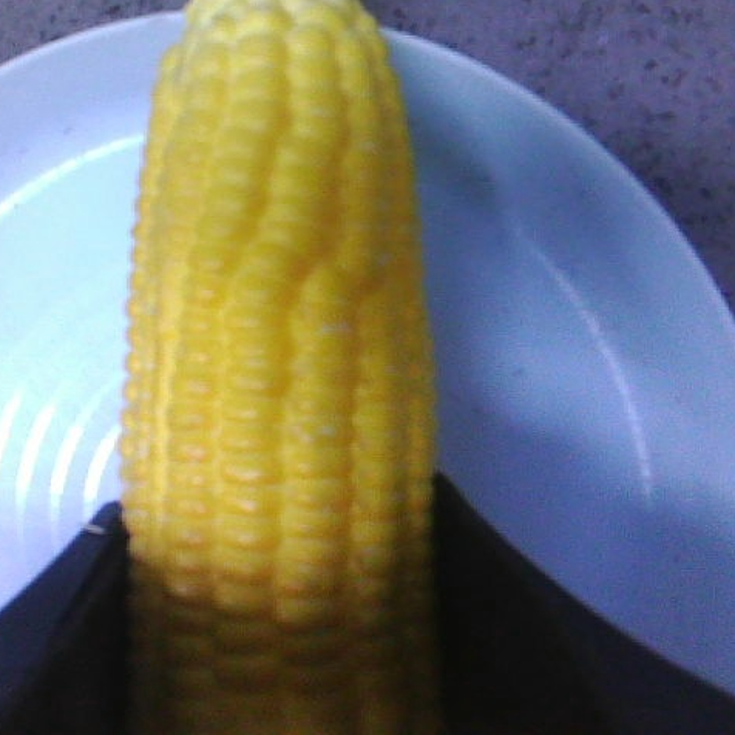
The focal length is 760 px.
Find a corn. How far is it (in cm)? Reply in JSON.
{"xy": [278, 437], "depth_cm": 9.6}
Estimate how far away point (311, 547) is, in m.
0.094
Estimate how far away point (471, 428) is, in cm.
14.3
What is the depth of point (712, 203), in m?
0.144
